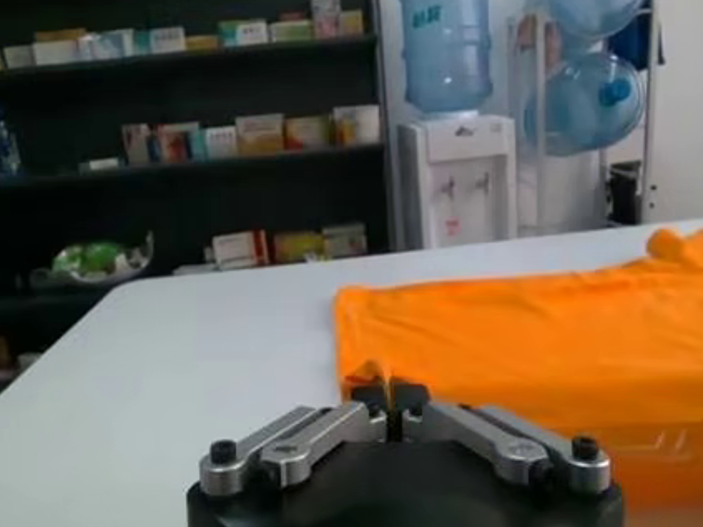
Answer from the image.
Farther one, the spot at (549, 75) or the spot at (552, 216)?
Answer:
spot at (552, 216)
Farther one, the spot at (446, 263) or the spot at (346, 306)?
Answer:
spot at (446, 263)
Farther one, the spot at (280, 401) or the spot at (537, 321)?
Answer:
spot at (537, 321)
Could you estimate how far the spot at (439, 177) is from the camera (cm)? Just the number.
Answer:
158.0
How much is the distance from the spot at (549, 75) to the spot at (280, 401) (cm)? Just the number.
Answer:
153.3
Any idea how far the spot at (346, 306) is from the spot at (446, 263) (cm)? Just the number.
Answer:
16.2
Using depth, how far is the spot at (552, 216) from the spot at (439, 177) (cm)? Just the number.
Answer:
65.8
